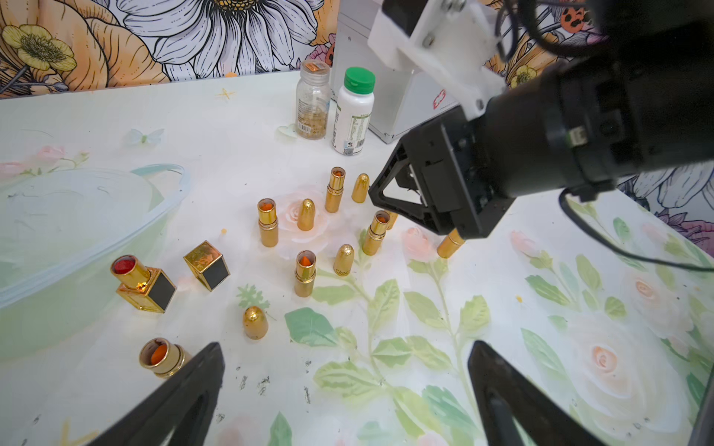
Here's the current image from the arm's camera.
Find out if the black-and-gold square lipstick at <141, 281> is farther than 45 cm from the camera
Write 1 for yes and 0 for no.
0
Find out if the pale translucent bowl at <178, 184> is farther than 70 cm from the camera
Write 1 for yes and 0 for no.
0
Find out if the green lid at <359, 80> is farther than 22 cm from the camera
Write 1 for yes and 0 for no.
1
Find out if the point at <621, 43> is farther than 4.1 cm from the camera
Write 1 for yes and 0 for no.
1
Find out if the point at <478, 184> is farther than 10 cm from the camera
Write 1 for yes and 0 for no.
1
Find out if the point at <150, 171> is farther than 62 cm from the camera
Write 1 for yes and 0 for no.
0
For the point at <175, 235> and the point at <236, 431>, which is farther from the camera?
The point at <175, 235>.
